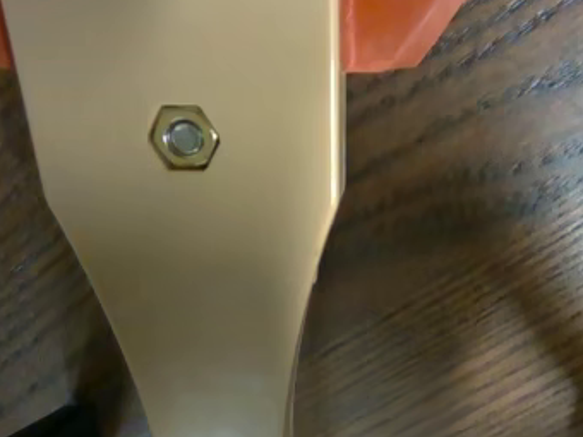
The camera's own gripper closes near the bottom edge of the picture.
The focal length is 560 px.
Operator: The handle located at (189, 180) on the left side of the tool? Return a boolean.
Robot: true
